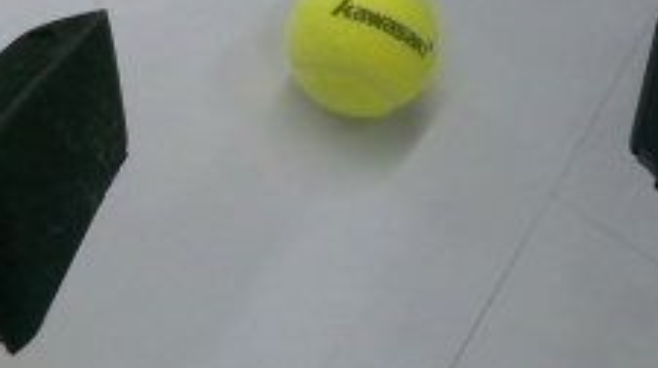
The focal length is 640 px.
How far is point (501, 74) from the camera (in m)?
0.326
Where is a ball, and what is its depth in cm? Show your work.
Position in the image: (364, 42)
Opposite edges: (285, 40), (437, 40)
Size in the image = 437 - 285 = 152 px
Actual size ≈ 6.4 cm
Depth = focal length * actual size / size in the image = 640 * 6.4 / 152 = 26.9 cm
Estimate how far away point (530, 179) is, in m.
0.288
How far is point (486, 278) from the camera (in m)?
0.255
